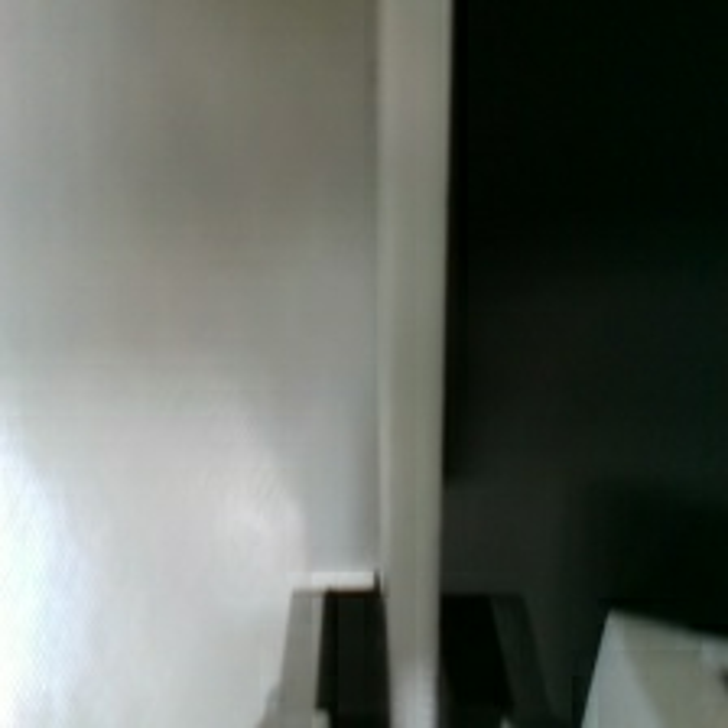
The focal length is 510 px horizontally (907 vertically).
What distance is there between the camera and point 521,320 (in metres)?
0.106

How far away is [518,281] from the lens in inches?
4.12
